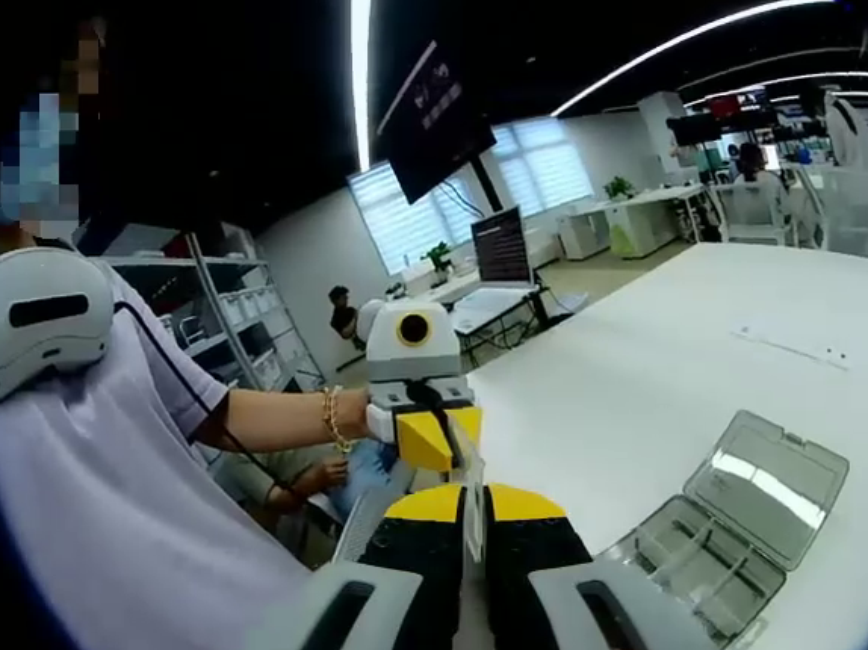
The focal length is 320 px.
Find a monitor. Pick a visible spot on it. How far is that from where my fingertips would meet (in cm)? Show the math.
Where the fingertips would meet: pixel (489, 473), depth ≈ 12.8 cm
Monitor: pixel (496, 238), depth ≈ 99.0 cm
Ahead = object depth - fingertip depth = 99.0 - 12.8 = 86.2 cm
Right of the fingertips ≈ 9.9 cm
Down from the fingertips ≈ -39.5 cm
Total distance = √(ahead² + right² + down²) = √(86.2² + 9.9² + (-39.5)²) = 95.3 cm
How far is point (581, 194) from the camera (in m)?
4.657
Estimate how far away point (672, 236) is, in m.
3.505
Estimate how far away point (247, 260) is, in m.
2.513
